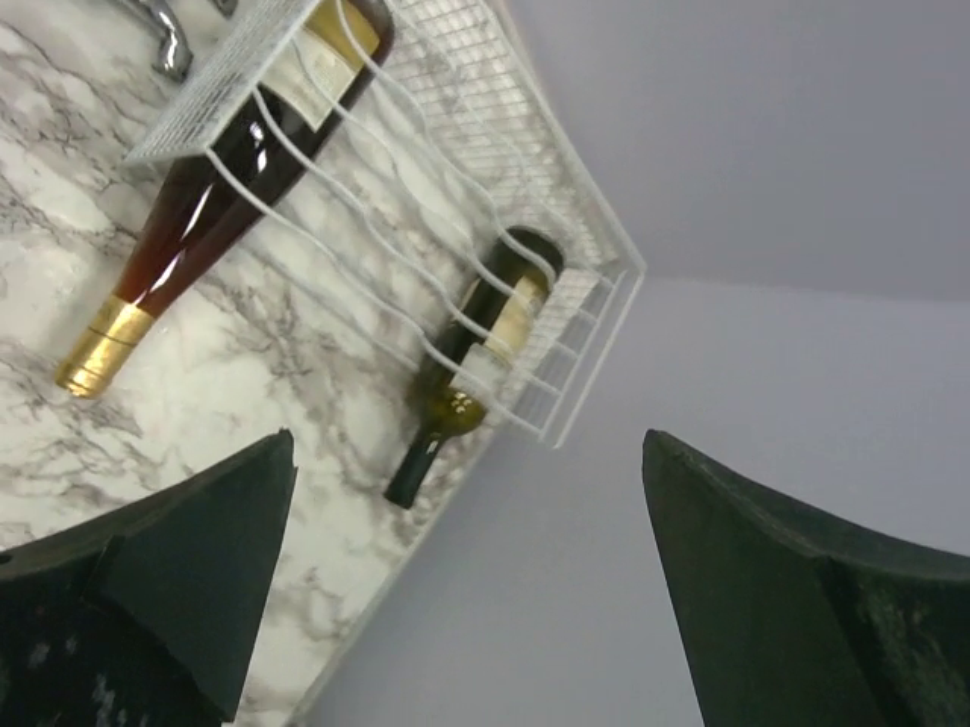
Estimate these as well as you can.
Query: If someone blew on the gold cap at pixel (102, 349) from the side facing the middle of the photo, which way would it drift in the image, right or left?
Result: left
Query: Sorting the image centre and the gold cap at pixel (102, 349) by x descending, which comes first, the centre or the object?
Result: the centre
